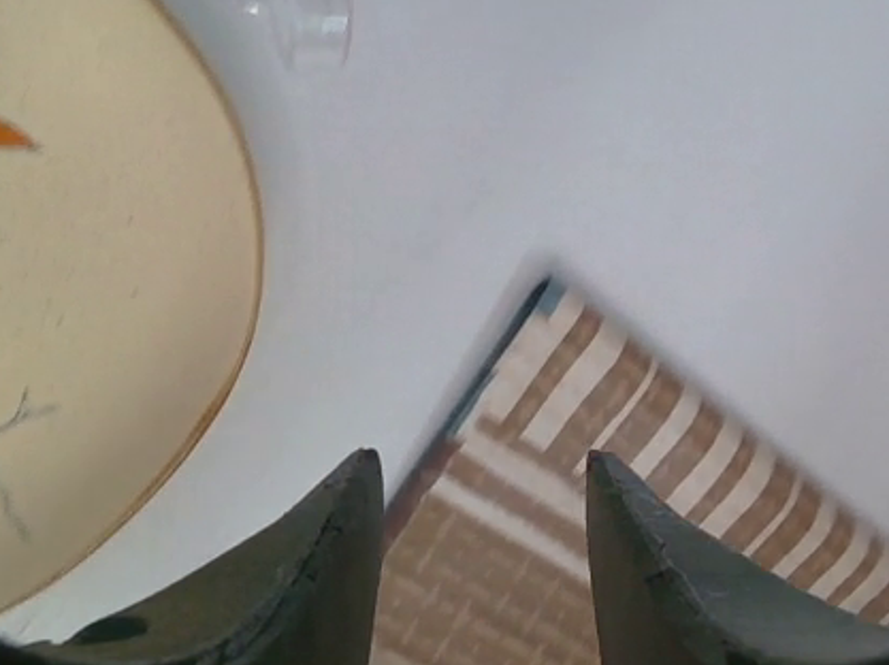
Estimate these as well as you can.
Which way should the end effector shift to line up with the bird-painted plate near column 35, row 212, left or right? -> Left
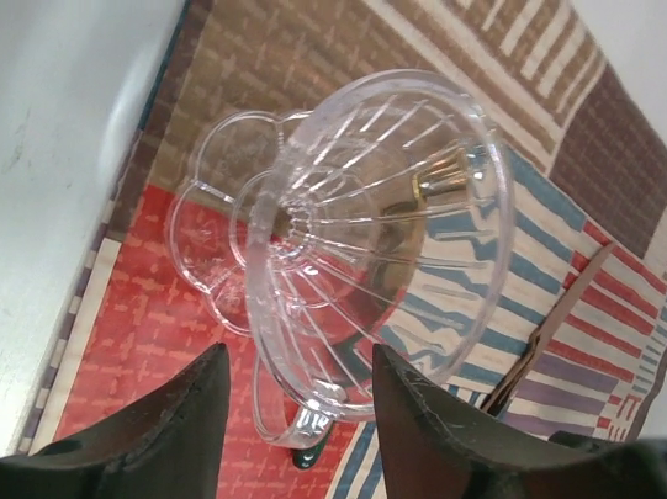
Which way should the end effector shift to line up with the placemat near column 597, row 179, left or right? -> Right
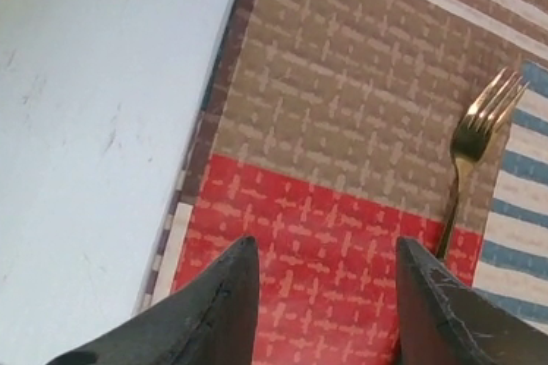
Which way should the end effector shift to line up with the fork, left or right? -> Right
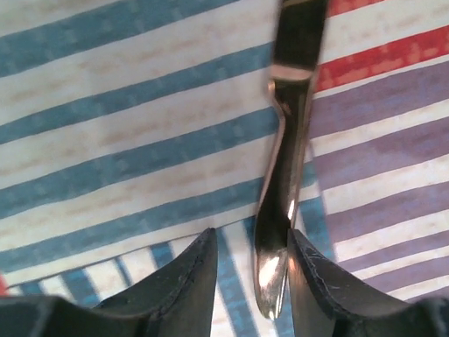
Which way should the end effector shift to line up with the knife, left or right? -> Right
